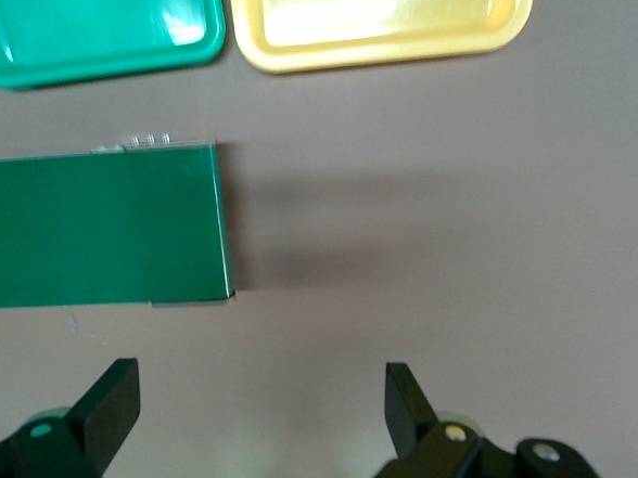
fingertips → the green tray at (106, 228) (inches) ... 11.4
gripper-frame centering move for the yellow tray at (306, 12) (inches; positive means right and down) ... 1.0, -9.0
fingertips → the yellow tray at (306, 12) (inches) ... 13.8
